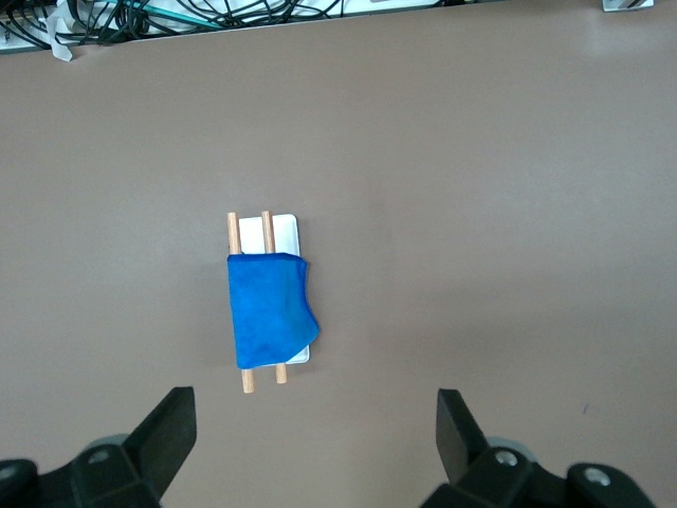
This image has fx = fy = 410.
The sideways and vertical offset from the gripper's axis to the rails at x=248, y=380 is 5in left and 5in down.
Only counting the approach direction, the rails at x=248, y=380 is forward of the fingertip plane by 15in.
